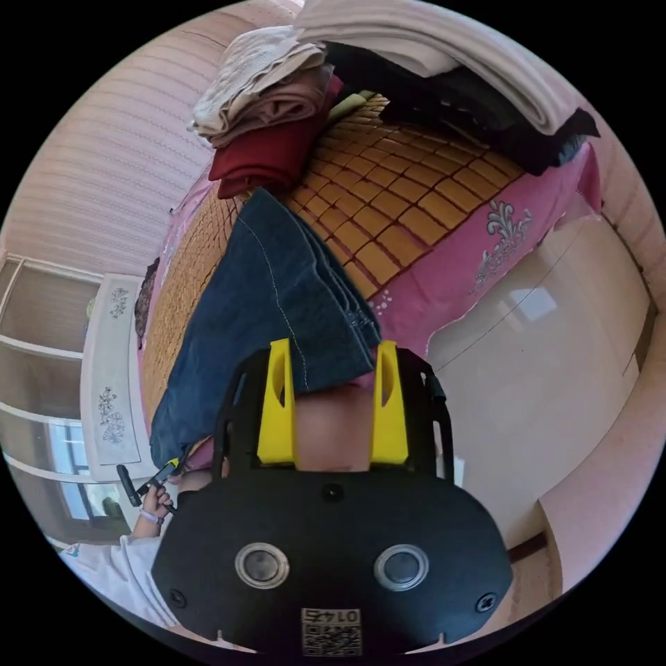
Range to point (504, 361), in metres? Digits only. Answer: 0.468
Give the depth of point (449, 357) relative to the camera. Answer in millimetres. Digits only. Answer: 563
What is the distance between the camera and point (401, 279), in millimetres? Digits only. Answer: 155
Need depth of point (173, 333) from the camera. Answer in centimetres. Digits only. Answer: 50.1
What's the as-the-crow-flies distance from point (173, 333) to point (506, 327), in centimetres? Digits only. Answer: 106.3
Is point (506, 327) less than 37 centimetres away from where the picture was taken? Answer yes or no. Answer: No
